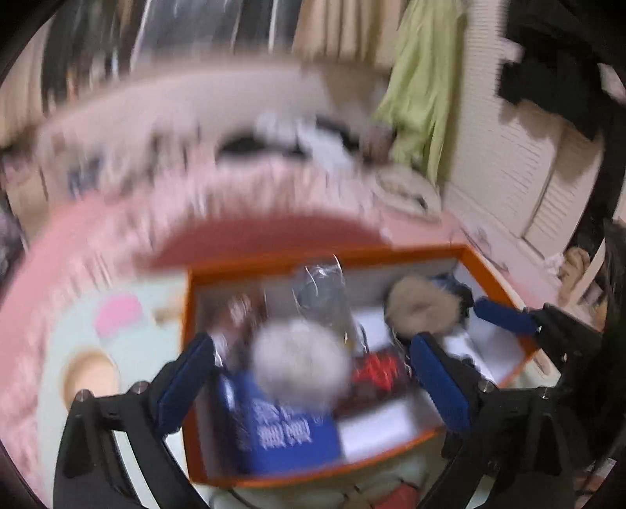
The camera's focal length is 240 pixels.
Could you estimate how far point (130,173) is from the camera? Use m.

0.807

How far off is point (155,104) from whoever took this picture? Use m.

0.839

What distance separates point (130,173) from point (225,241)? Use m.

0.950

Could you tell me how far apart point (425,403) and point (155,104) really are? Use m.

1.473

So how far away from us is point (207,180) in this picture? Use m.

0.474

